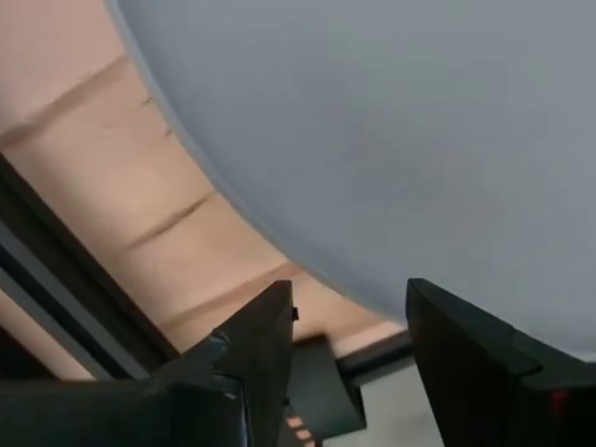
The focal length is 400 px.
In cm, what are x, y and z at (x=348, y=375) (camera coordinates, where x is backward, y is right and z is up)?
(-18.6, 2.4, -7.1)

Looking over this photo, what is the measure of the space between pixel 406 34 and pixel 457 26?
0.015 meters

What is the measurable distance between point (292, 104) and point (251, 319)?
7.9 cm

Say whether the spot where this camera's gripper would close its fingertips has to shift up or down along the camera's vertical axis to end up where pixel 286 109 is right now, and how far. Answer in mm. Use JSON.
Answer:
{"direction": "up", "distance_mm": 57}

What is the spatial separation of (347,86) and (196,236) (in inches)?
3.05

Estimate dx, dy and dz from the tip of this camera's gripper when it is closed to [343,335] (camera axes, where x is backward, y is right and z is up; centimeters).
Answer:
(-6.8, 0.6, -2.9)

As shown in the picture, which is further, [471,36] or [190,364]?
[471,36]

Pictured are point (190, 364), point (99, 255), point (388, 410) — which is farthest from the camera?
point (388, 410)

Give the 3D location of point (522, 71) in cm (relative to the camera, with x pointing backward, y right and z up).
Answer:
(-12.6, 7.2, 4.9)

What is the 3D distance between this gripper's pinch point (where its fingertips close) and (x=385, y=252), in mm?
53

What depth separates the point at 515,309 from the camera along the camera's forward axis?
0.170 meters

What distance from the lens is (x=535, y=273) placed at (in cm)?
16.2

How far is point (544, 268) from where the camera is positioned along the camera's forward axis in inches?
6.32

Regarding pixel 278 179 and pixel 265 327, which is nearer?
pixel 265 327

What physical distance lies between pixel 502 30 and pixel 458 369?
10.3 centimetres

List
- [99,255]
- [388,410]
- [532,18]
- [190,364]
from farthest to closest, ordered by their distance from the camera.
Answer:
[388,410] > [99,255] > [532,18] > [190,364]

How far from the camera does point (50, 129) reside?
5.36 inches

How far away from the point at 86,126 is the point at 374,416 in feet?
0.604

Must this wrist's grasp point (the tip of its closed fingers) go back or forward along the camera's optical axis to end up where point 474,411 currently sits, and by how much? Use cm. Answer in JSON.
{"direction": "back", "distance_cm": 4.0}

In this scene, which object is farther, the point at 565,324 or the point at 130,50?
the point at 565,324

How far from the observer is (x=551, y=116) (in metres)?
0.132

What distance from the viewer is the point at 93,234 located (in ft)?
0.506

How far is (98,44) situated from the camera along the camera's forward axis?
0.124 meters

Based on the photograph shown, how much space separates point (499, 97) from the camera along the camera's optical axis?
0.130m

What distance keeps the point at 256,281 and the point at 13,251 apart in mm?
86

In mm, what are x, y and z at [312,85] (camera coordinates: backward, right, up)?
(-129, 5, 44)

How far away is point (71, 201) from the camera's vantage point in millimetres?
148
